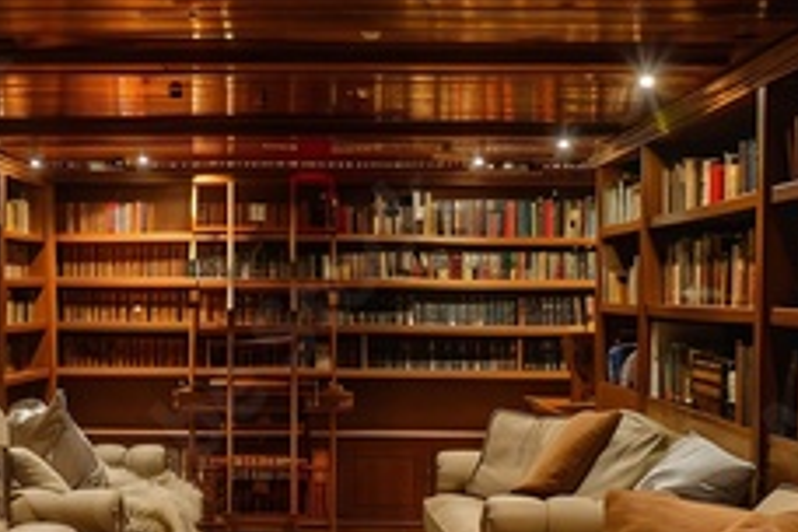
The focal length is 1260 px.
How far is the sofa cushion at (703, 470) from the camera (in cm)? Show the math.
Edge pixels: (644, 474), (753, 496)
Real span ≈ 34.8 cm
Span in the image = sqrt((753 - 644)^2 + (496 - 474)^2) = 111 px
Distance = focal length * real span / span in the image = 1260 * 34.8 / 111 = 395.0 cm
